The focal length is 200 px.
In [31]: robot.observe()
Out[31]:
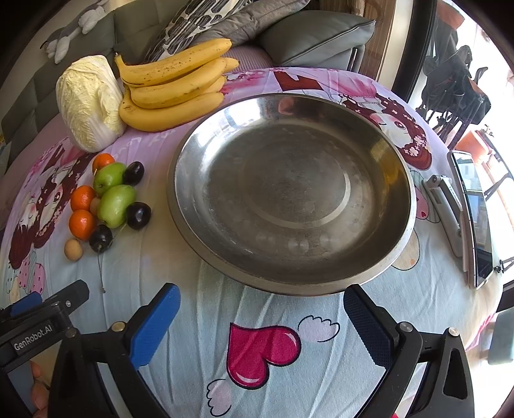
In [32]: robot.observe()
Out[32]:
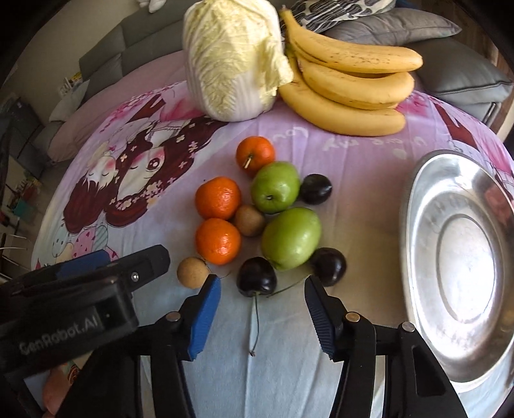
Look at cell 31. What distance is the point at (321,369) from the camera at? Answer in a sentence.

In camera coordinates, the point at (321,369) has a depth of 11.0 cm.

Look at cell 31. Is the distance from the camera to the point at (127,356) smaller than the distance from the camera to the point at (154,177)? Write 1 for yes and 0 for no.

1

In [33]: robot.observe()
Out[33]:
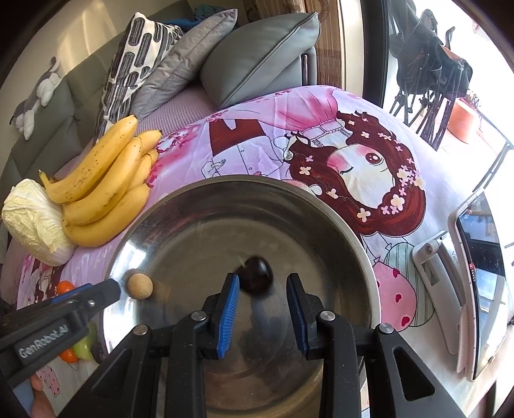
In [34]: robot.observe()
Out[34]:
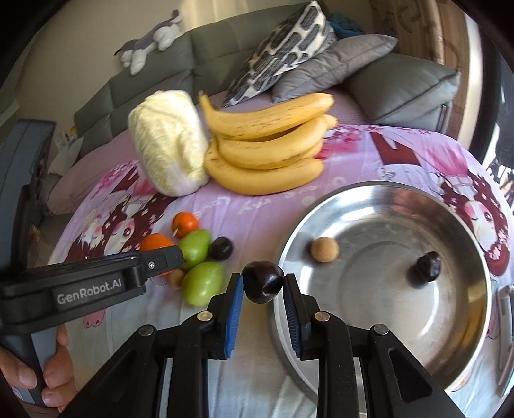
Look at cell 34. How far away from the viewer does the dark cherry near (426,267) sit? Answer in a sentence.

The picture puts the dark cherry near (426,267) at a depth of 13.8 cm.

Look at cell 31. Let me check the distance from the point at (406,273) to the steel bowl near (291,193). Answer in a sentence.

Measured point to point, the point at (406,273) and the steel bowl near (291,193) are 13.4 cm apart.

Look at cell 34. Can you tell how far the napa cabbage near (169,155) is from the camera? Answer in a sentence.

From the lens, the napa cabbage near (169,155) is about 22.3 cm away.

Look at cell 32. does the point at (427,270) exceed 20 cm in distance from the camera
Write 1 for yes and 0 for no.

0

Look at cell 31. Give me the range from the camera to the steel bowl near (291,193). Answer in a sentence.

The distance between the lens and the steel bowl near (291,193) is 18.6 cm.

